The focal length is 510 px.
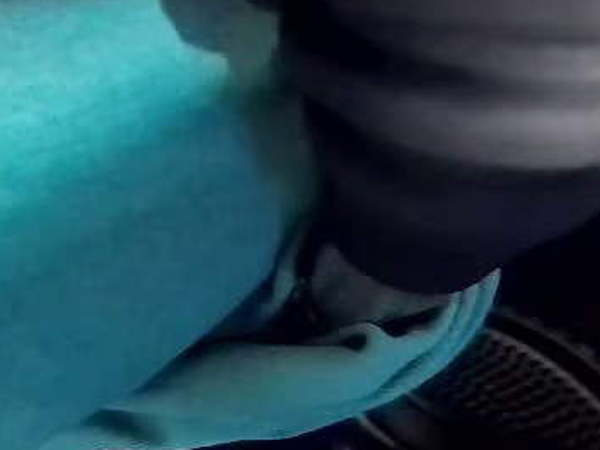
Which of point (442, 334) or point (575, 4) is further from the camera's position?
point (442, 334)

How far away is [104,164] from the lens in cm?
6.3

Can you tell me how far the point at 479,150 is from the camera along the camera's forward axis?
0.214 ft

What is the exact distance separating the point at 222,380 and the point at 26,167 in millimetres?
45

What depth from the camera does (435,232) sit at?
3.01 inches

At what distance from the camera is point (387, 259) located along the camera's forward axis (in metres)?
0.08

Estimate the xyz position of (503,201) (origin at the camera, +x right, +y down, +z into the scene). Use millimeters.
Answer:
(27, -3, 73)

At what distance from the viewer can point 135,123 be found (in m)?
0.06

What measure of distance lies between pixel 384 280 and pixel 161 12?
51 millimetres

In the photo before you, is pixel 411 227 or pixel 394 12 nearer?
pixel 394 12

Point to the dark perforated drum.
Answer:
[537, 401]

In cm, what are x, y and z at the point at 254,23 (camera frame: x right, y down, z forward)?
(-0.6, -2.6, 6.8)

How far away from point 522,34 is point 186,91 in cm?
3.9

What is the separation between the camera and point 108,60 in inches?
2.38

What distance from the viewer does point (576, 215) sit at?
78 mm

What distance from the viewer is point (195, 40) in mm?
65

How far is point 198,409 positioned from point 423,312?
0.04 meters
